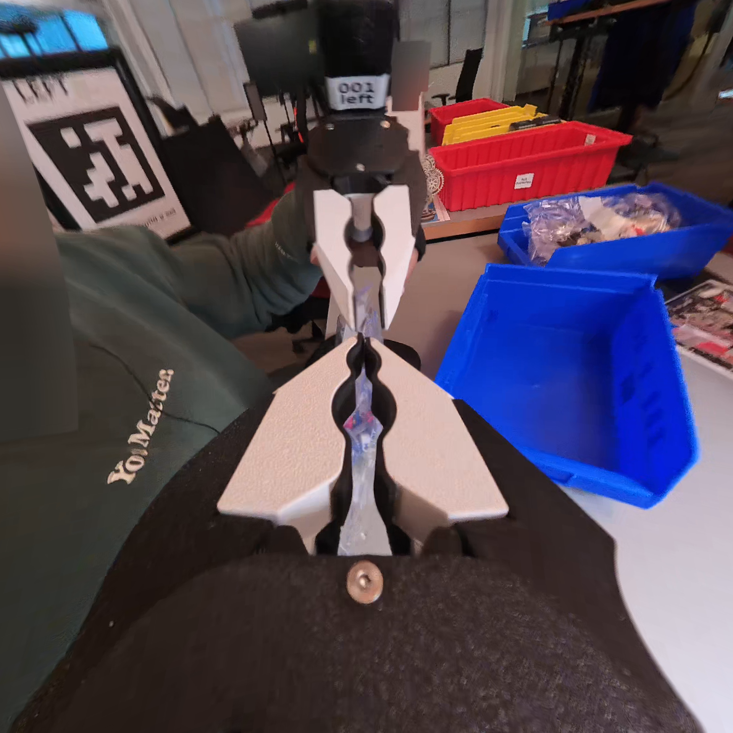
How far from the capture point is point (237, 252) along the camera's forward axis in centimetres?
42.1

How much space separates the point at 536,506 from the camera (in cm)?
6.5

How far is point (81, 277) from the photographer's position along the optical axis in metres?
0.295

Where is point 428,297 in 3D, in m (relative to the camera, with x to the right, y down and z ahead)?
(0.126, -0.140, 0.623)

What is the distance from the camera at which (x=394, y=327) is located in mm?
571

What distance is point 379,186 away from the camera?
0.725ft

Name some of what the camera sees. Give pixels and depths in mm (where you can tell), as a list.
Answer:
- bag [365,400]
- empty blue bin [575,376]: 427 mm

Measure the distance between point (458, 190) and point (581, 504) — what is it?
736mm

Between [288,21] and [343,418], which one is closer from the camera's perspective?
[343,418]

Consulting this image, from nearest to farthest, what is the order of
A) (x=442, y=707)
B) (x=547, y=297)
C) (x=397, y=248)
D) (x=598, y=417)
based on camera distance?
(x=442, y=707) < (x=397, y=248) < (x=598, y=417) < (x=547, y=297)

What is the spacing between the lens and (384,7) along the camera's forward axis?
0.151 m

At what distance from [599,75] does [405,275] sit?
14.466 feet

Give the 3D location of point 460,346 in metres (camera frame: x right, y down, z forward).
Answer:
(0.125, -0.027, 0.406)

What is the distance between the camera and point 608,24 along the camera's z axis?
2.273 meters

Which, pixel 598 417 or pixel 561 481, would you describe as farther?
pixel 598 417

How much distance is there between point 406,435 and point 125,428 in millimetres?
274

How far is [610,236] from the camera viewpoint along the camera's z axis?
1.808 ft

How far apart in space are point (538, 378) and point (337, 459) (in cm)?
44.0
